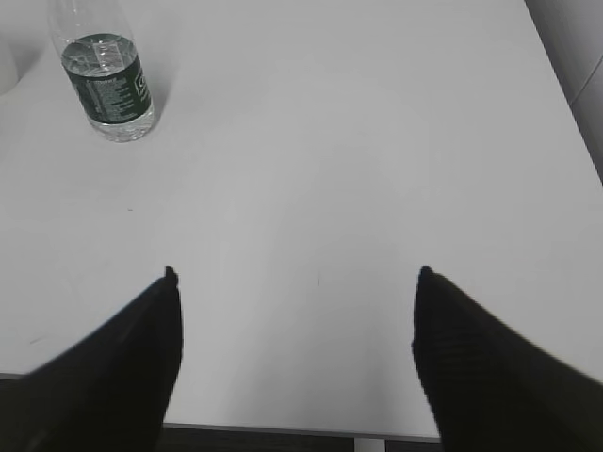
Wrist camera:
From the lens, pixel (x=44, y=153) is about forty-three centimetres away.
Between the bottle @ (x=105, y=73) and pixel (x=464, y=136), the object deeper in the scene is pixel (x=464, y=136).
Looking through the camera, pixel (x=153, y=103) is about forty-eight centimetres away.
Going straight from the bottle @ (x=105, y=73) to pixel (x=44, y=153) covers eleven centimetres.
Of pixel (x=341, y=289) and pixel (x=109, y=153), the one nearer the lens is pixel (x=341, y=289).
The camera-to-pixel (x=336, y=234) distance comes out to forty centimetres.
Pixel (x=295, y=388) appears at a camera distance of thirty-three centimetres.
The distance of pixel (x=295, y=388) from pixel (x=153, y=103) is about thirty-two centimetres.
